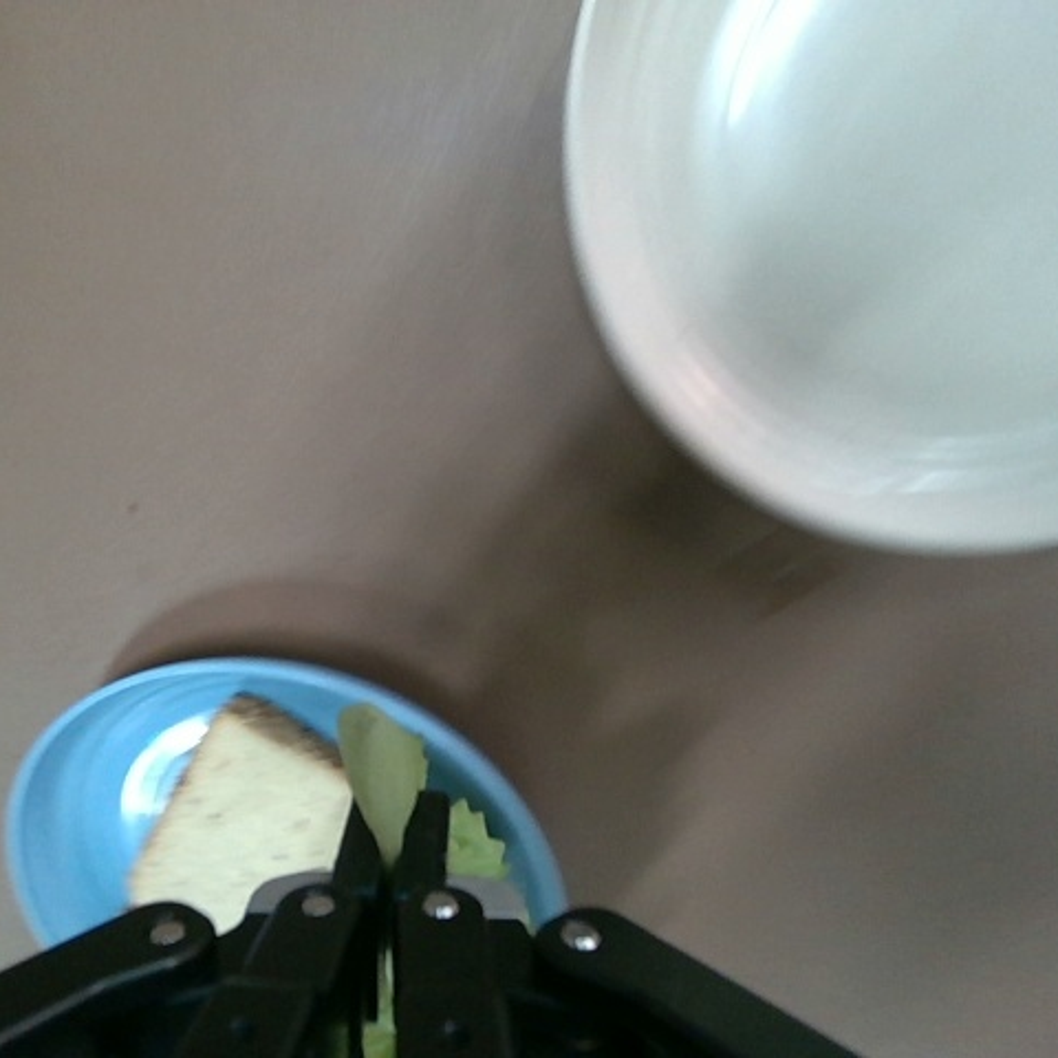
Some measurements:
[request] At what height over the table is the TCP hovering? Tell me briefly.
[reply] The fingertips are 112 millimetres off the table.
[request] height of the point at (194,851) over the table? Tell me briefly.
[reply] The point at (194,851) is 21 millimetres above the table.
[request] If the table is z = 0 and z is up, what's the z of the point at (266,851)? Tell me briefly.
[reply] Relative to the table, the height of the point at (266,851) is 23 millimetres.
